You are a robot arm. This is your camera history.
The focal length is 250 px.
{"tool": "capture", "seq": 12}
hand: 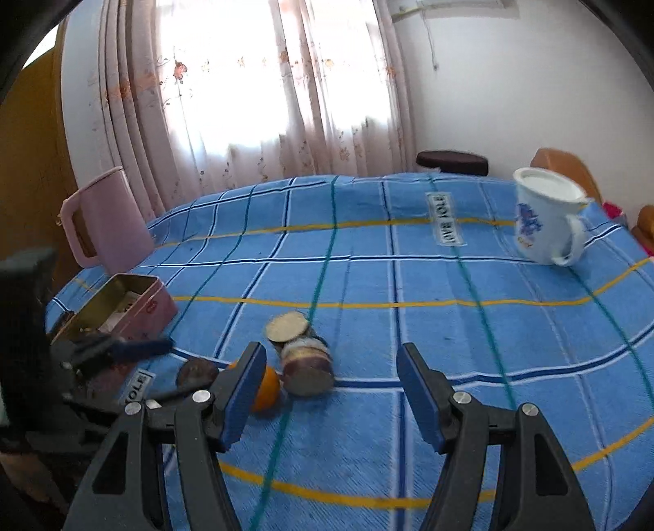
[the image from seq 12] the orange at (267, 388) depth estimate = 0.145 meters.
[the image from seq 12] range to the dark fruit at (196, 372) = 0.157 meters.
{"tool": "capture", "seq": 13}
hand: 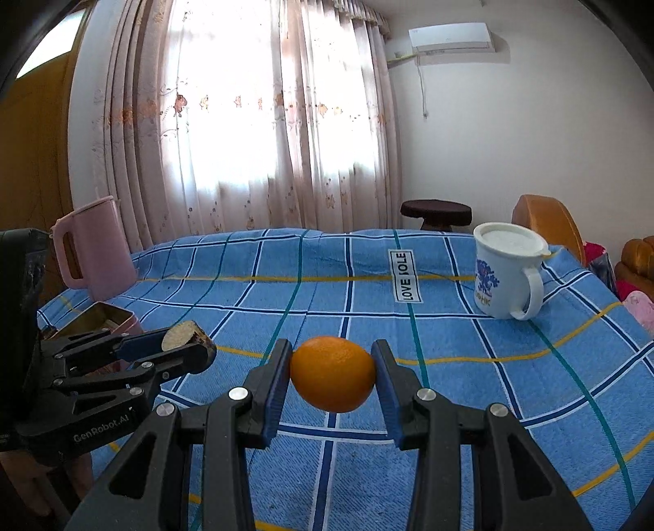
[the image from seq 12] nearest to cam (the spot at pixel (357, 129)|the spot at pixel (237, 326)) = The spot at pixel (237, 326).
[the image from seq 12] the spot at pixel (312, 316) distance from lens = 0.222 meters.
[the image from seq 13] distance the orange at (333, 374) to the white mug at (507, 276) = 0.233 meters.
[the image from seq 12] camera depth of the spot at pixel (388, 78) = 1.569 meters.
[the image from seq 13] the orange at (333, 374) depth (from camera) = 0.097 meters.
